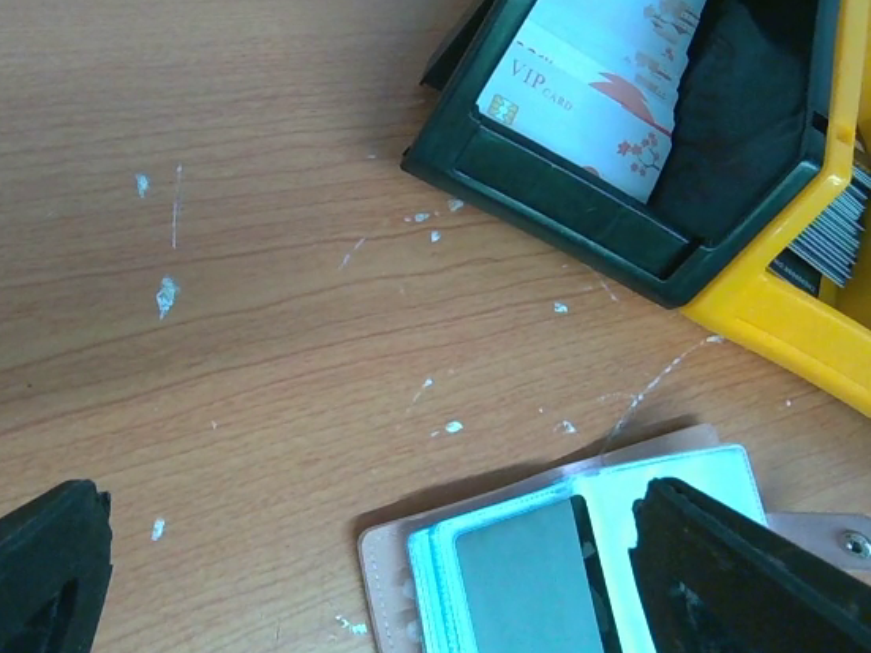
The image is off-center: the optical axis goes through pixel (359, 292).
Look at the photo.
**Question:** Describe the top dark grey VIP card's position with the gripper's fingertips as the reference point: three values x, y, z in centimeters, camera axes x right, y down, z forward.
**Answer:** [5.8, 6.9, 10.6]

